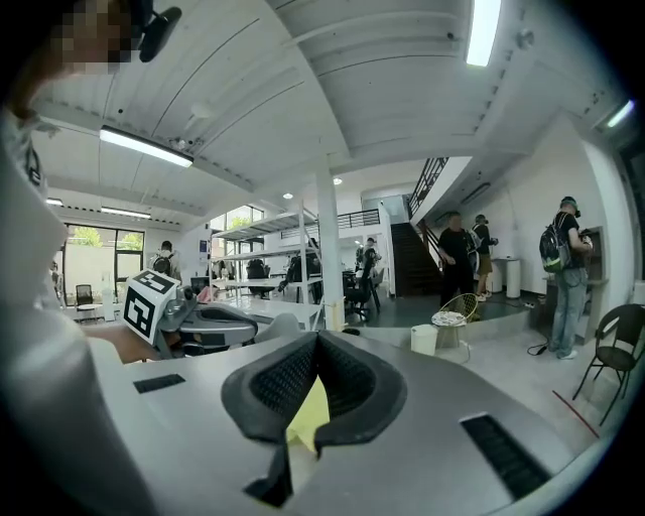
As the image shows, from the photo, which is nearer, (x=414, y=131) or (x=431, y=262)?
(x=414, y=131)

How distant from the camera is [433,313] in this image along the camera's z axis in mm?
2045

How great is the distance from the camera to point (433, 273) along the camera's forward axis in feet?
12.03

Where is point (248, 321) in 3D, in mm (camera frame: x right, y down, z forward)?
(-115, 105, 217)

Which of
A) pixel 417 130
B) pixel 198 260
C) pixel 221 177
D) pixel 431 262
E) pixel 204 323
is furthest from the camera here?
pixel 198 260

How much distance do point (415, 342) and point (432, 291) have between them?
2.58 meters

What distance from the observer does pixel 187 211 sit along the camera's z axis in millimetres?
3035

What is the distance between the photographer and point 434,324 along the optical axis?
140.8cm

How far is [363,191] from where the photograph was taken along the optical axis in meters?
7.71

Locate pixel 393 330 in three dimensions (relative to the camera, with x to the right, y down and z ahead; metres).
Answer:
(0.989, 1.024, 1.853)

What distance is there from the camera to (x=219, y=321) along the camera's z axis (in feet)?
0.63

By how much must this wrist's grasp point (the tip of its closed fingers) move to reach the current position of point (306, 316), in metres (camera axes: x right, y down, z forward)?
(-0.162, 0.678, 1.622)

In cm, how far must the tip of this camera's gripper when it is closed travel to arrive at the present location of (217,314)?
19.7

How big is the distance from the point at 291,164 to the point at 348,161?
38.00 inches

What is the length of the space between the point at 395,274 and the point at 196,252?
6510 millimetres

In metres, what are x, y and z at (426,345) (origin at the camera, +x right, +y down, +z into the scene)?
(1.181, 1.007, 1.362)

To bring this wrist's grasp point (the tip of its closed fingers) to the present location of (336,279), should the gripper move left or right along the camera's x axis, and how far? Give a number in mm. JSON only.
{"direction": "right", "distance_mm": 208}

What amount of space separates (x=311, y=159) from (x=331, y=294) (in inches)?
84.11

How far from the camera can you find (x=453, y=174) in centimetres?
224.1

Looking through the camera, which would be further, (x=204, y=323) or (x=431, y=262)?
(x=431, y=262)

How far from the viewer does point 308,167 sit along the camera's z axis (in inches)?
89.42

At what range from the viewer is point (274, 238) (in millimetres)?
8431

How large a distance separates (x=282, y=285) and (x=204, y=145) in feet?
7.07

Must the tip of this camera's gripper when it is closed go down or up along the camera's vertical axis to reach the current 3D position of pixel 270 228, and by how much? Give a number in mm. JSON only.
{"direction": "up", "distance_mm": 486}

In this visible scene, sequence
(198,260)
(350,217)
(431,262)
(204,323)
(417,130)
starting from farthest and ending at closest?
(350,217) > (198,260) > (431,262) > (417,130) > (204,323)

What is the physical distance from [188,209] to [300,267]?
3.60 meters

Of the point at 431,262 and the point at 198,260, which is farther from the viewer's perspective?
the point at 198,260
